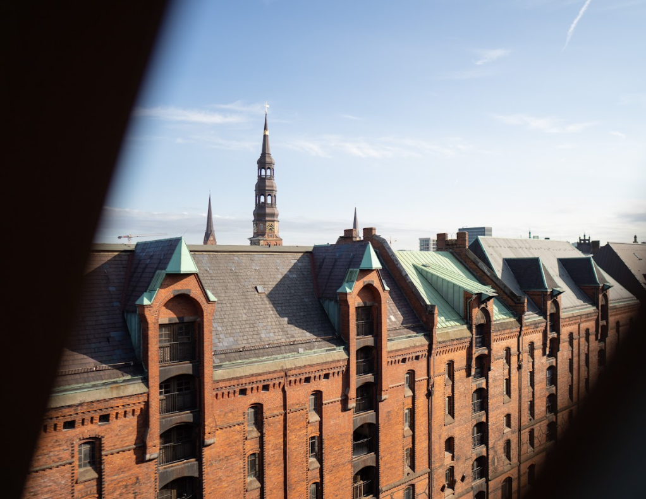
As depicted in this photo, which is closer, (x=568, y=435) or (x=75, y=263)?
(x=568, y=435)

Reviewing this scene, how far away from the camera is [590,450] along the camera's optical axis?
6012 millimetres

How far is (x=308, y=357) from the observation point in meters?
22.6

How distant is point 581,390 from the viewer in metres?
43.5

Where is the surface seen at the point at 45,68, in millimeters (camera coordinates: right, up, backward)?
(-6449, 4213, -10234)

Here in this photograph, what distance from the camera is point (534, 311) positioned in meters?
38.2

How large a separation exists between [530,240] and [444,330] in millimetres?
25371

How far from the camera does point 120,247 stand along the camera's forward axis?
23.2 meters

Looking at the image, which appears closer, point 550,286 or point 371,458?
point 371,458

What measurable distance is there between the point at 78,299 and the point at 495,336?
2741 cm

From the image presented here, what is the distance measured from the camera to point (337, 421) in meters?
24.0

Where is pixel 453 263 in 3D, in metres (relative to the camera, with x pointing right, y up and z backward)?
(11.46, -1.25, -38.62)

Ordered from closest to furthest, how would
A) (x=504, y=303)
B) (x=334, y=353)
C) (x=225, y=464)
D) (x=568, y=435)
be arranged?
(x=568, y=435) → (x=225, y=464) → (x=334, y=353) → (x=504, y=303)

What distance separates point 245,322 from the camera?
22.7m

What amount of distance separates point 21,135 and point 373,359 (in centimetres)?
2037

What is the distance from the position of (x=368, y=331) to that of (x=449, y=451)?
472 inches

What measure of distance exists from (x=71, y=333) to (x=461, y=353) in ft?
77.2

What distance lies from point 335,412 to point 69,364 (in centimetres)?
1323

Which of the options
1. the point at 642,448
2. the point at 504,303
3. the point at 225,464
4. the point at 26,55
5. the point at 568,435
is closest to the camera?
the point at 642,448

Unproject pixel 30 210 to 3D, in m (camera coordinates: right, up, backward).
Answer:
(-8.44, 1.14, -12.67)

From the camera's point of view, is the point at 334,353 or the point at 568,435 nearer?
the point at 568,435

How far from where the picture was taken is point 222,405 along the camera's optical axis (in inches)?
789

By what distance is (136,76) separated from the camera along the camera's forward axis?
11.1 m
